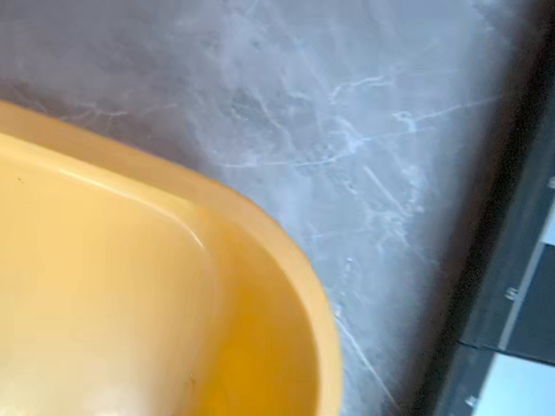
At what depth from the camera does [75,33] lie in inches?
5.67

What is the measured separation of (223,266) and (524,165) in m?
0.098

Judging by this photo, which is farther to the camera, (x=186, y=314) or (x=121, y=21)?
(x=186, y=314)

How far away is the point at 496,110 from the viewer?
192 mm

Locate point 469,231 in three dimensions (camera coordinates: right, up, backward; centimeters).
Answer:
(6.6, -0.8, -19.8)

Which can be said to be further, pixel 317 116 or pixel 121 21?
pixel 317 116

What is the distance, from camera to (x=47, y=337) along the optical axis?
156mm

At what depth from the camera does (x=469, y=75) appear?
186 millimetres

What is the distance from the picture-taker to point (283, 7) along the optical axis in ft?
0.534

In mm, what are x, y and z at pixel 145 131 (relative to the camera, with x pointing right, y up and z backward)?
(-45, 24, -156)

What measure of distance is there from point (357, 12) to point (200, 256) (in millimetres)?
93

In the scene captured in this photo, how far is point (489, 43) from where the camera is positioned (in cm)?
18.6

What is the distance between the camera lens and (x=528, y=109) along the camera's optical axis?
0.588 feet

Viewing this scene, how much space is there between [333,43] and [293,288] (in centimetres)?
9.2

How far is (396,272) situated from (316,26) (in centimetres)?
8.8

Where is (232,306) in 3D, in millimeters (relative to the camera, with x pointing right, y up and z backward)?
(-17, -32, -169)

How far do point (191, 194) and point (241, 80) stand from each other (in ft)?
0.246

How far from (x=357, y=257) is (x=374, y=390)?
5.1cm

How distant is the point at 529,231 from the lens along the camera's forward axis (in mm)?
179

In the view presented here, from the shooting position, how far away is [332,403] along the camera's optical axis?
0.118 meters
